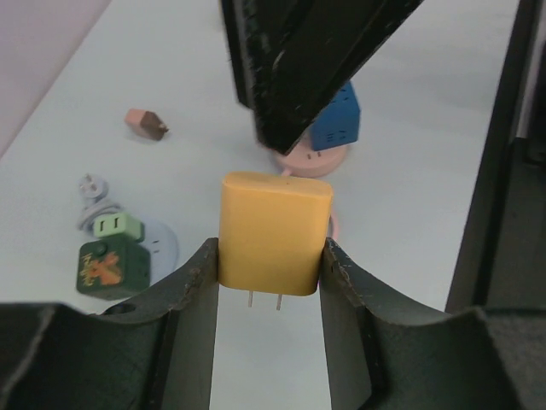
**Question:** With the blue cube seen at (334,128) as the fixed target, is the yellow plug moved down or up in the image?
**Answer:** Up.

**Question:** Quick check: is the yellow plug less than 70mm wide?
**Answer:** Yes.

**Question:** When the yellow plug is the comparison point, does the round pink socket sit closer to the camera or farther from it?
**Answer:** Farther.

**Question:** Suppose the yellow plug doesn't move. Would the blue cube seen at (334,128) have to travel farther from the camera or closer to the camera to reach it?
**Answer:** Closer.

